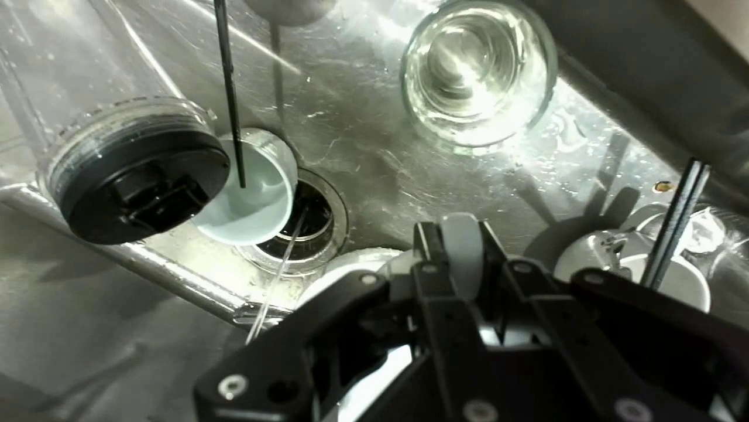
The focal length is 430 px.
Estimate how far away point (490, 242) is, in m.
0.148
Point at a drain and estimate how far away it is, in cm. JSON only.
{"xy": [312, 211], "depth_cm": 41.5}
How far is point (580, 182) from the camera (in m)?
0.391
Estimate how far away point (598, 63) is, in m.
0.347
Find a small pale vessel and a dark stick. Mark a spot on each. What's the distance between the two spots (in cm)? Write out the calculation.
Small pale vessel: at (269, 211), depth ≈ 35.9 cm
Dark stick: at (230, 88), depth ≈ 29.3 cm
Offset in the image plane ≈ 8.4 cm
Depth offset = 35.9 - 29.3 = 6.6 cm
Straight-line distance = √(offset in the image plane² + depth offset²) = √(8.4² + 6.6²) = 10.7 cm
